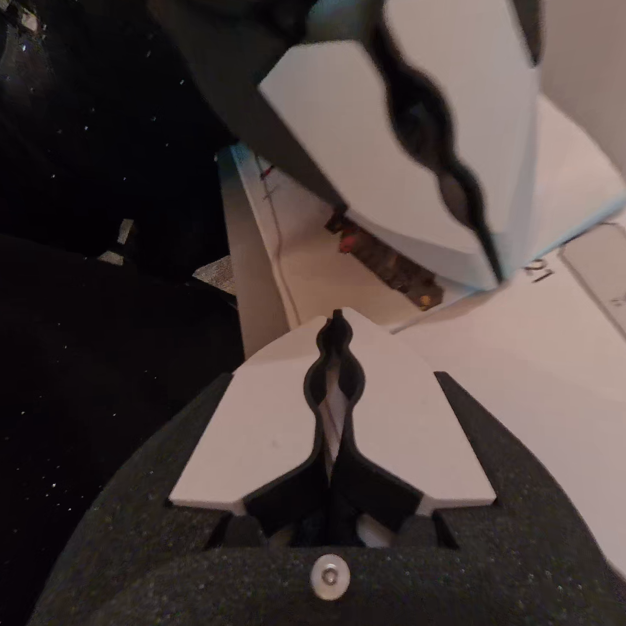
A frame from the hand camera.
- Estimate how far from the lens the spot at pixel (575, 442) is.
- 90 mm
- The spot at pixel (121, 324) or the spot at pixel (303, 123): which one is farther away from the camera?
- the spot at pixel (121, 324)
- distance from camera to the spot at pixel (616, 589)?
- 44 mm
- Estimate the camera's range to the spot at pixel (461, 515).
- 56 mm
